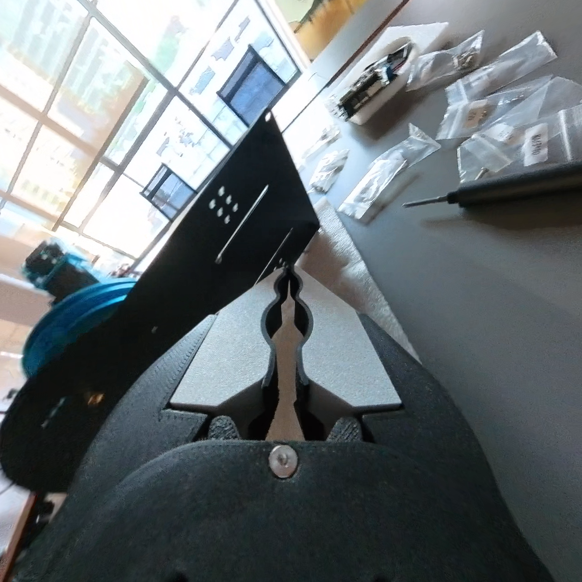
When you look at this photo, can you tell me which of the two, point (213, 91) or point (537, 207), is positioned farther away from the camera that took it? -> Point (213, 91).
please estimate depth for point (514, 181) -> About 14.5 cm.
What's the distance from my viewpoint to point (94, 272)? -> About 27.4 cm.
Is distance camera to point (27, 482) smaller than 8 cm? Answer yes or no. -> No.
What is the distance between the camera and point (542, 446)? -> About 10.5 cm.
